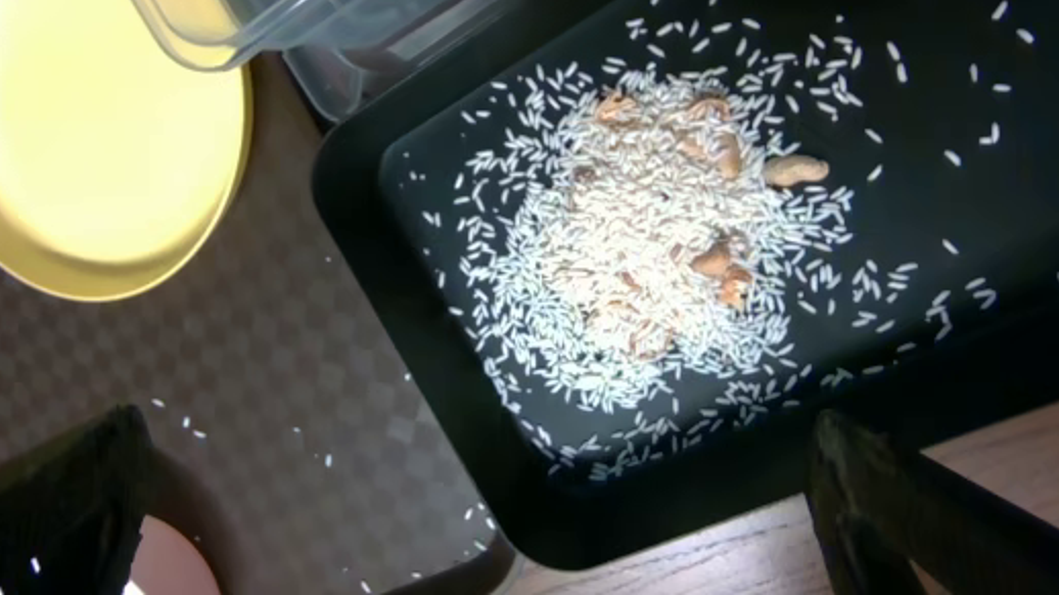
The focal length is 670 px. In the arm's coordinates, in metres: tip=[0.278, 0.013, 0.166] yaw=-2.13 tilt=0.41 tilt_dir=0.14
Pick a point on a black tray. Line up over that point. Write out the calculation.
Black tray: pixel (1029, 350)
Where the gripper would land: (590, 263)
Error right in the image ≈ 0.144 m
Error up in the image ≈ -0.021 m
Image right, in the arm's axes = (cos(yaw), sin(yaw)) = (cos(-2.13), sin(-2.13)) = (-0.531, -0.848)
Image up, in the arm's axes = (-sin(yaw), cos(yaw)) = (0.848, -0.531)
Move = error right · image right + error up · image up = 0.144 · (-0.531, -0.848) + (-0.021) · (0.848, -0.531) = (-0.094, -0.111) m
New position = tip + move = (0.278, 0.013) + (-0.094, -0.111) = (0.184, -0.098) m
Length of the move = √((-0.094)² + (-0.111)²) = 0.145 m
Lined up before moving (within 0.02 m)? 0.145 ≥ 0.02, so no
